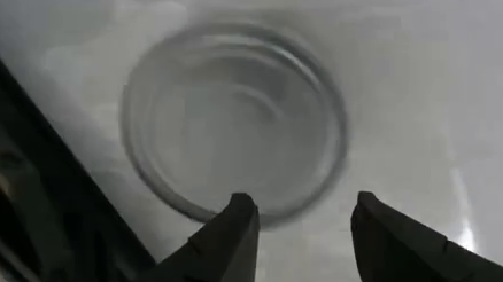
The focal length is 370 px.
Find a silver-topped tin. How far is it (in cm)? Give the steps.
Location: (233, 123)
Edges: (121, 113), (347, 132)
Span in the image = √((347 − 121)² + (132 − 113)²) = 227 px
Physical span ≈ 11.8 cm
Depth = focal length × physical span / span in the image = 370 × 11.8 / 227 = 19.2 cm
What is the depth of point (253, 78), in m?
0.182
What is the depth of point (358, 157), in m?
0.198
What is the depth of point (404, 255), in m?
0.072
